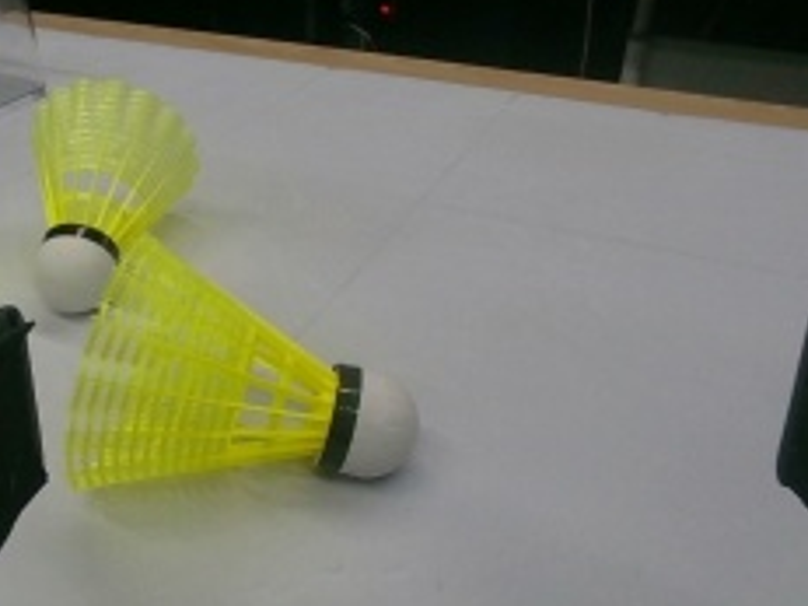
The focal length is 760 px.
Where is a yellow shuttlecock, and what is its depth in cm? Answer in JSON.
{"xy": [113, 138], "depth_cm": 26.9}
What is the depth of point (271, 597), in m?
0.17
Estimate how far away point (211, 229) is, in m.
0.31
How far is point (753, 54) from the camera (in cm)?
145.3
